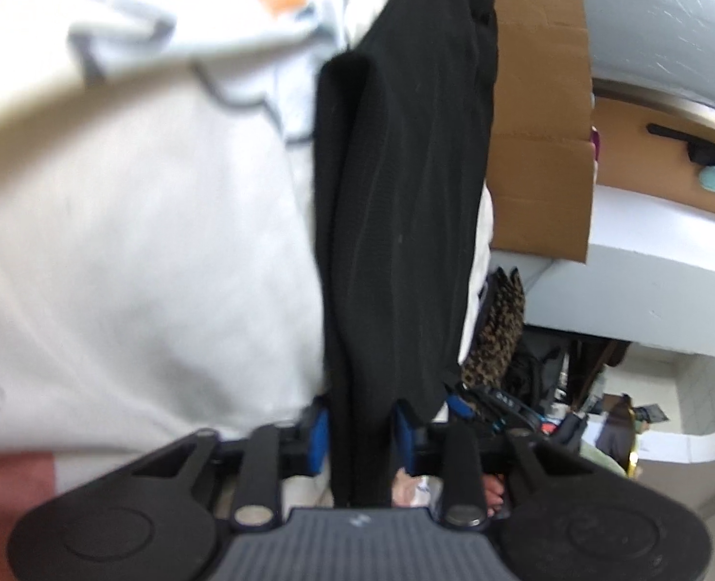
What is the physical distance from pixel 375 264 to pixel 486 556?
0.111 metres

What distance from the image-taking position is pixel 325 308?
13.3 centimetres

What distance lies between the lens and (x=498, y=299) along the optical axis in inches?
23.25

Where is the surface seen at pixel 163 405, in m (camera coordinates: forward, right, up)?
(0.085, -0.053, -0.030)

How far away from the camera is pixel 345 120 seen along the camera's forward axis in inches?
4.91

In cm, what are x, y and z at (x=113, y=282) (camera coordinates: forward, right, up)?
(6.8, -5.5, 0.3)

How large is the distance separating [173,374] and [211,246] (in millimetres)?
36

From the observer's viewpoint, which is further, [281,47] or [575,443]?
[575,443]

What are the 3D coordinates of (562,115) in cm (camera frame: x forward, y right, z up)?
(47.4, 32.9, 29.3)

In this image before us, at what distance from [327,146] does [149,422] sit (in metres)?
0.105

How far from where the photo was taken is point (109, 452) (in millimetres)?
69

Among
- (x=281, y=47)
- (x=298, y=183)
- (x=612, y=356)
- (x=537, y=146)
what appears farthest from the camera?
(x=612, y=356)

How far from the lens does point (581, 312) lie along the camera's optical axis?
688mm

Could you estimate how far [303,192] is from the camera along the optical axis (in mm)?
122

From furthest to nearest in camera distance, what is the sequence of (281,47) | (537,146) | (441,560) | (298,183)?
(537,146) > (298,183) > (281,47) > (441,560)

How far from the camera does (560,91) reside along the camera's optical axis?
1.493ft

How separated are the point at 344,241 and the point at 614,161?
921 mm

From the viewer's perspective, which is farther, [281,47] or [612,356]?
[612,356]

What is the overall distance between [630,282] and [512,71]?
0.472 metres

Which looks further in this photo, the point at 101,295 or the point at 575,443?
the point at 575,443

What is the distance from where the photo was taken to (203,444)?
0.082 metres

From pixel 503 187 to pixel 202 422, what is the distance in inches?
24.68

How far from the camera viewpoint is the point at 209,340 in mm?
94
